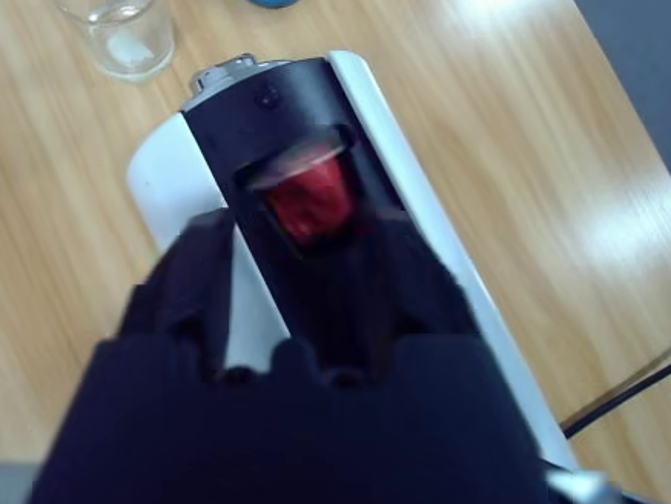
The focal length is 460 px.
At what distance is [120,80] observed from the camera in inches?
12.91

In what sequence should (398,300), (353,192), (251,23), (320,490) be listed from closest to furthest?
(320,490) → (398,300) → (353,192) → (251,23)

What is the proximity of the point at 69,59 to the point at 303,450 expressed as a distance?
37.3 centimetres

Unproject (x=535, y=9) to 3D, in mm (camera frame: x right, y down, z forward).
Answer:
(178, -216, 416)

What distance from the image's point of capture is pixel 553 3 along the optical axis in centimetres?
42.1

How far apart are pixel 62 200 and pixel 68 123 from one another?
58 millimetres

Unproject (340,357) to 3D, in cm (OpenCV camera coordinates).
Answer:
(0.1, 2.8, 12.3)

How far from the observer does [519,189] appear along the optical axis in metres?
0.397

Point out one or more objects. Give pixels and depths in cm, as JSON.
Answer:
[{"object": "red capsule", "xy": [306, 200], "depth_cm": 12.3}]

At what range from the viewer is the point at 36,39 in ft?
1.035

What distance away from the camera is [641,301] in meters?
0.413

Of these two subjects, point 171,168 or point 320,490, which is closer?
point 320,490

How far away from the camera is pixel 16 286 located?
299mm

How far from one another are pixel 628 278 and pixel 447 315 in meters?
0.408

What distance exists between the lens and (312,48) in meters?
0.365

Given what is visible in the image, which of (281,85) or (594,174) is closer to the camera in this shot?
(281,85)

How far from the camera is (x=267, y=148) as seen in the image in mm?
127

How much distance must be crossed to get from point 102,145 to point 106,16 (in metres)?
0.101
